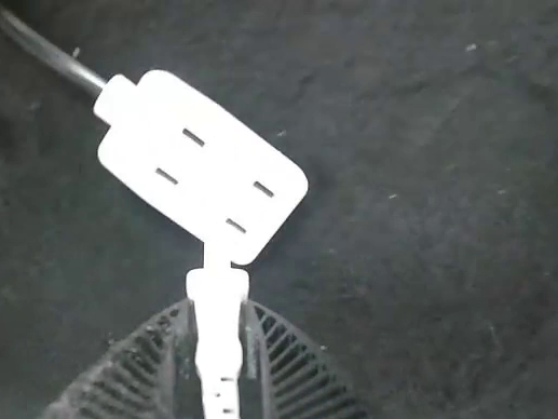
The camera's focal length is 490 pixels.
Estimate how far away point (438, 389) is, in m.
0.157
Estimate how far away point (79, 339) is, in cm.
15.7
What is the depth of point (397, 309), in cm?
15.0
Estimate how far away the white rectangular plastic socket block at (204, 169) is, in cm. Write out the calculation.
True span ≈ 5.8 cm
Endpoints: (102, 93), (279, 226)
Span in the image = √((279 - 102)² + (226 - 93)²) = 221 px
Depth = focal length × true span / span in the image = 490 × 5.8 / 221 = 12.9 cm
